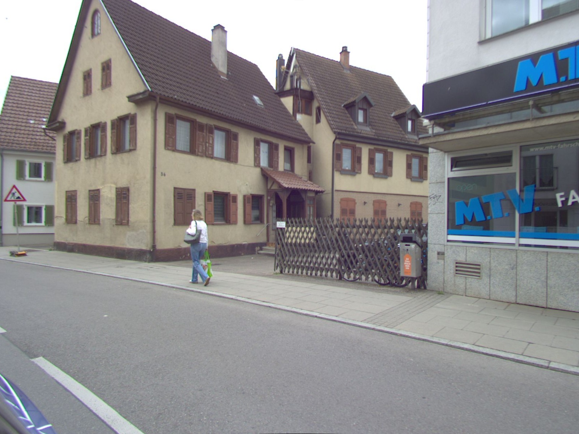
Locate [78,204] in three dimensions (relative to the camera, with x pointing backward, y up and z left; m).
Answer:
(-16.20, 0.54, 9.26)

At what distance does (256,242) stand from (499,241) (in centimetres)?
1209

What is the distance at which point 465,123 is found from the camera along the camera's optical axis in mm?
6943

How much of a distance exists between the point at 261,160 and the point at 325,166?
403 cm

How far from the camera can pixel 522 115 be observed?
5169 millimetres

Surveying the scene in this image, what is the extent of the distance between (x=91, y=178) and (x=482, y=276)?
599 inches

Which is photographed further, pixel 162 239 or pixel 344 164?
pixel 344 164

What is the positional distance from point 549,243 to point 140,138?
12690mm

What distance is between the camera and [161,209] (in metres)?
13.4

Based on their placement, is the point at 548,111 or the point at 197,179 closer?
the point at 548,111

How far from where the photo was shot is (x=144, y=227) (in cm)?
1301

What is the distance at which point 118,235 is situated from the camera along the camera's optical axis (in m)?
14.2

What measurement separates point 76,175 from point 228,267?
29.8 ft

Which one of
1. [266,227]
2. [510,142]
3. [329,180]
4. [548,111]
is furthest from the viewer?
[329,180]

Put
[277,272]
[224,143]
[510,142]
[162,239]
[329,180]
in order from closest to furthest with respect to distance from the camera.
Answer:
[510,142] < [277,272] < [162,239] < [224,143] < [329,180]

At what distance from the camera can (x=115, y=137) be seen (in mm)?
14386

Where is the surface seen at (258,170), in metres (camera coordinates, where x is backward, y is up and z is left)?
(-17.42, 2.19, 1.46)

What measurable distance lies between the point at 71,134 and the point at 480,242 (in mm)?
17818

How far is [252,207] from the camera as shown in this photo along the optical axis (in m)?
17.3

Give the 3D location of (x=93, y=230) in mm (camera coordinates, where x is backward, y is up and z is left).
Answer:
(-15308, -526, 8126)

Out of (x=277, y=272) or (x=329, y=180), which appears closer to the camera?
(x=277, y=272)

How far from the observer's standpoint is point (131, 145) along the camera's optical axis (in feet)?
44.6

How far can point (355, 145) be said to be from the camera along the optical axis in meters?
20.2
